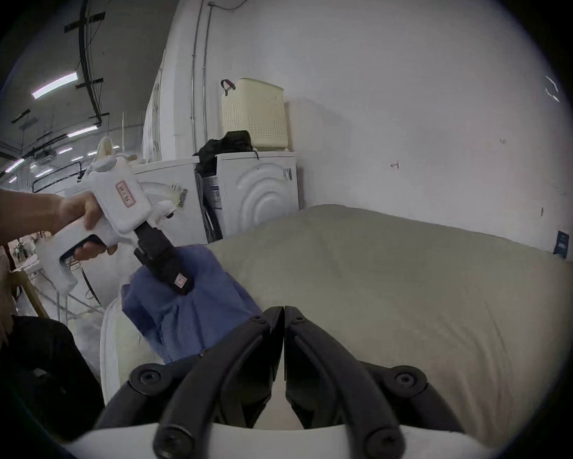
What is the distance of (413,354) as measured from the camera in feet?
0.528

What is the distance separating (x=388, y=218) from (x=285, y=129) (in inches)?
34.28

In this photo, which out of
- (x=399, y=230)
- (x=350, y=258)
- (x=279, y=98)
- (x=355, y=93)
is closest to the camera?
(x=350, y=258)

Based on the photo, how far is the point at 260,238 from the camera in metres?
0.632

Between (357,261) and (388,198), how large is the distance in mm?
639

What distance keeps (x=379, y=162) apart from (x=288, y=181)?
0.550 m

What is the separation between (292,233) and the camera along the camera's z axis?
0.653 meters

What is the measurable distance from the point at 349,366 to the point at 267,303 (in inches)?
11.02

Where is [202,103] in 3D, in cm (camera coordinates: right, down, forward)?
(-79.9, -121.4, 128.5)

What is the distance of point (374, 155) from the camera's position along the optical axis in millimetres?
851

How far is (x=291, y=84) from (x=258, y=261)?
1288mm

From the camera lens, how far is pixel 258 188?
0.889 meters

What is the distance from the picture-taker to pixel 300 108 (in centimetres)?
105.1

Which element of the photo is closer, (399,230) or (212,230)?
(399,230)

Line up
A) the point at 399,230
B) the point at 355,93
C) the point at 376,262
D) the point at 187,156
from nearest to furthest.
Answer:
the point at 376,262
the point at 399,230
the point at 355,93
the point at 187,156

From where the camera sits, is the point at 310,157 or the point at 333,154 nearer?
the point at 333,154

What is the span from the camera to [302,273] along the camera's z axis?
1.299 feet

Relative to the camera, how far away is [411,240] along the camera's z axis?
1.671ft

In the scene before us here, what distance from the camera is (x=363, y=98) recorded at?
760 mm

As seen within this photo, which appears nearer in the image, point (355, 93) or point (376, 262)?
point (376, 262)

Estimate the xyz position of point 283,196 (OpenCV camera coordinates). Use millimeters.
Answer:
(-19, -195, 1045)

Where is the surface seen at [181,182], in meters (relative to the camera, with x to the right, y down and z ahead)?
(-0.410, -0.185, 0.599)

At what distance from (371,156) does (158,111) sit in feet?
9.247
